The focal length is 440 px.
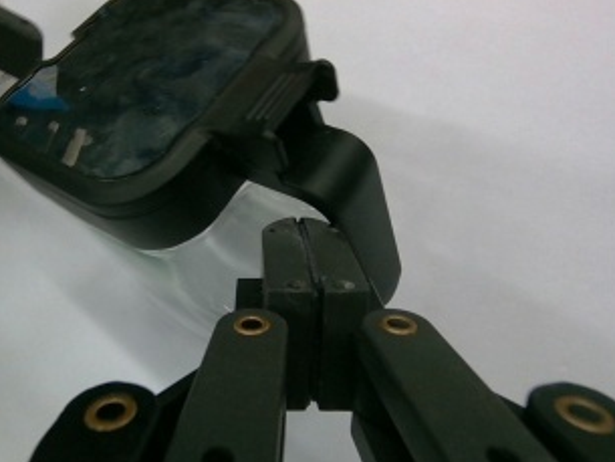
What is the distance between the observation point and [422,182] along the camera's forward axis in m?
0.18

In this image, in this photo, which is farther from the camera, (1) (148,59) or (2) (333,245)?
(1) (148,59)

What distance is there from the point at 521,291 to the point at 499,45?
0.13 meters

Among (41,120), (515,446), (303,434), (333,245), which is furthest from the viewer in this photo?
(303,434)

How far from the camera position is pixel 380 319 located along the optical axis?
0.07 m

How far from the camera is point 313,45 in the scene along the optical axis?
9.47 inches

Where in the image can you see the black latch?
(345,192)

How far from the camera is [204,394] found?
55mm

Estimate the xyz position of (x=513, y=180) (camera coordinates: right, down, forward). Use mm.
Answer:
(76, -19, 172)

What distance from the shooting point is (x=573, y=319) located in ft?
0.47

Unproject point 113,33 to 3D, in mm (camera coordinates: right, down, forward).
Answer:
(-60, -61, 129)

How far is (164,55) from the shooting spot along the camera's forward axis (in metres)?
0.12

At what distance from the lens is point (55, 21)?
0.32 m

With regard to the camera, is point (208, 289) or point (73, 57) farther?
point (208, 289)

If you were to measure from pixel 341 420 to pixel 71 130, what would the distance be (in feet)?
0.38

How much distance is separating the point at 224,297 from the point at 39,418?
0.269 feet

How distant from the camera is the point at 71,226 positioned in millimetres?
201
